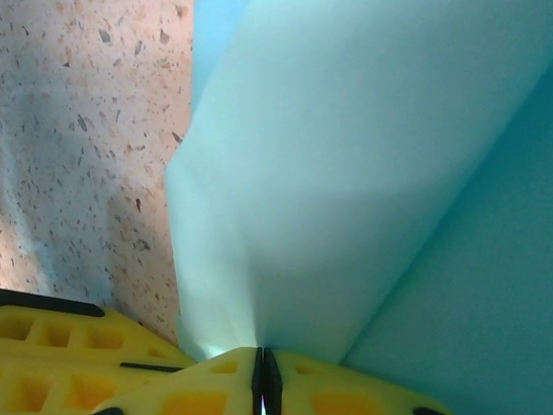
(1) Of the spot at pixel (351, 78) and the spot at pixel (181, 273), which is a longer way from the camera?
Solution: The spot at pixel (181, 273)
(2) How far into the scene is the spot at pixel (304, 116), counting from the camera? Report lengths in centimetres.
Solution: Approx. 7.1 cm
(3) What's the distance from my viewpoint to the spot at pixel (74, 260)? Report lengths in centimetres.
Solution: Approx. 13.5 cm
